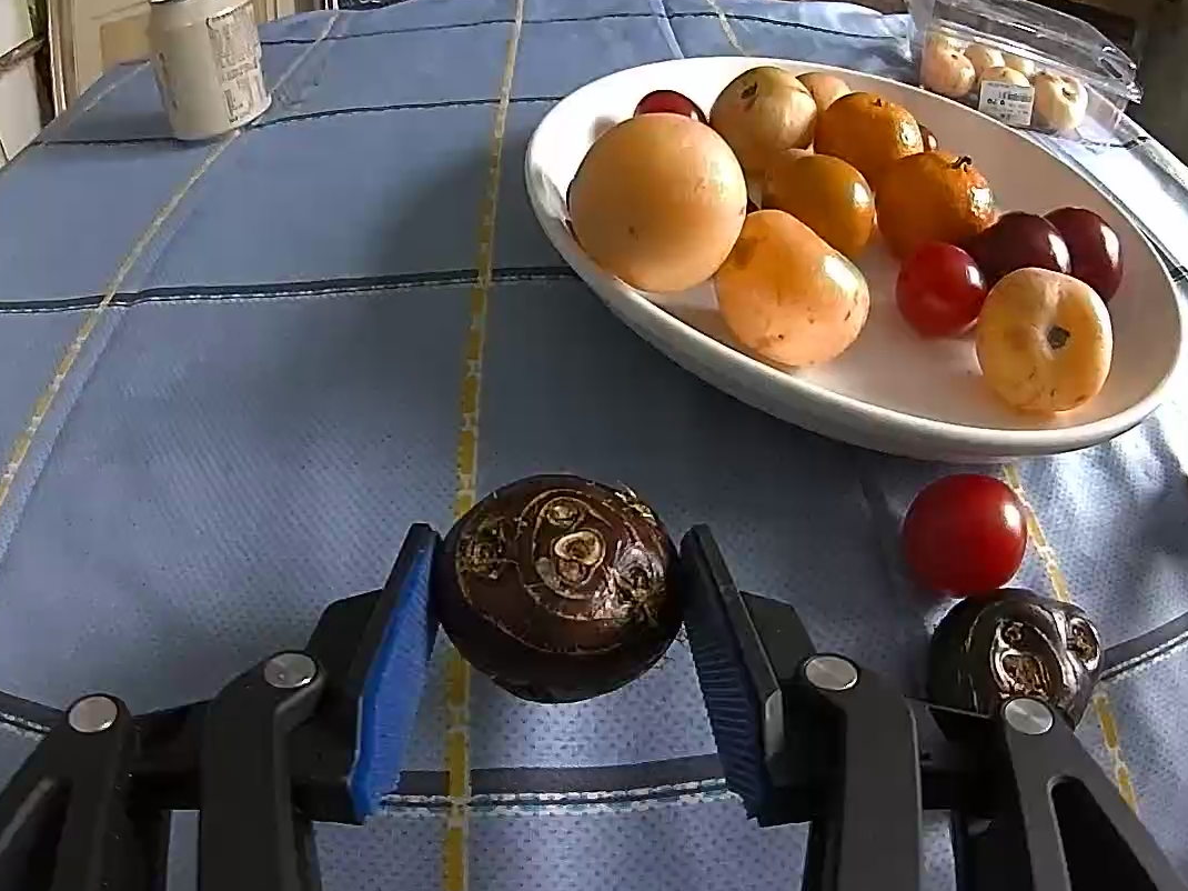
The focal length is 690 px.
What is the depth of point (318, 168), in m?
0.303
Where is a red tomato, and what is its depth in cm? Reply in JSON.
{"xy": [963, 537], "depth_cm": 13.4}
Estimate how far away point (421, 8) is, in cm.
50.8
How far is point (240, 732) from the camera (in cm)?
6.4
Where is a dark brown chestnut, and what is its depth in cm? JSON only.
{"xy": [1013, 642], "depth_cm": 11.5}
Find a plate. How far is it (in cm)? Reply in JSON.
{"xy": [895, 391], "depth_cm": 18.4}
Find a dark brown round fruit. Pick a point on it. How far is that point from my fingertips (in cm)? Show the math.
Where the fingertips would meet: at (562, 547), depth ~ 13.1 cm
Dark brown round fruit: at (556, 587), depth ~ 10.3 cm
Ahead = object depth - fingertip depth = 10.3 - 13.1 = -2.8 cm
Right of the fingertips ~ -0.1 cm
Down from the fingertips ~ -0.1 cm
Total distance = sqrt(ahead**2 + right**2 + down**2) = sqrt((-2.8)**2 + (-0.1)**2 + (-0.1)**2) = 2.8 cm
